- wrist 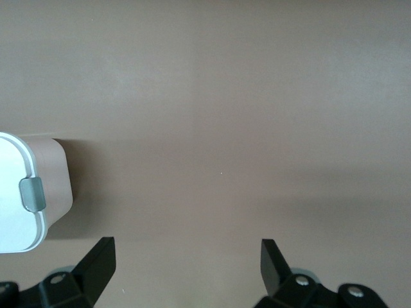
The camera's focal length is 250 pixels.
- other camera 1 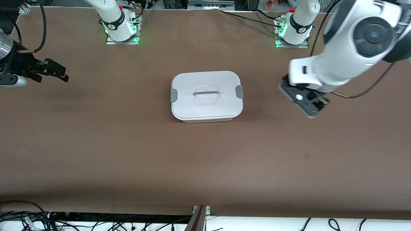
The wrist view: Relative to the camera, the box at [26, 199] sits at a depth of 0.45 m.
